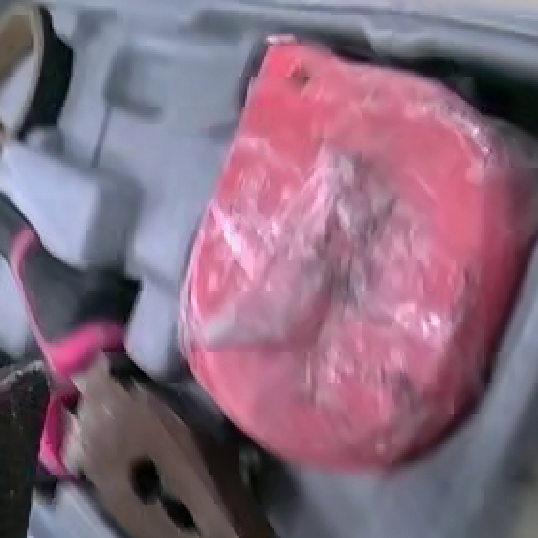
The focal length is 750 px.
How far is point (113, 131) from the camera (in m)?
0.17
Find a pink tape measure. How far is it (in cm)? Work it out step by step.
Pixel: (355, 265)
Edges: (287, 460), (427, 79)
Span in pixels = √((427 − 287)² + (460 − 79)²) = 406 px
Real span ≈ 5.2 cm
Distance from the camera = focal length × real span / span in pixels = 750 × 5.2 / 406 = 9.6 cm
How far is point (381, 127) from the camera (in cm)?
9.6
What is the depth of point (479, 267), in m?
0.08
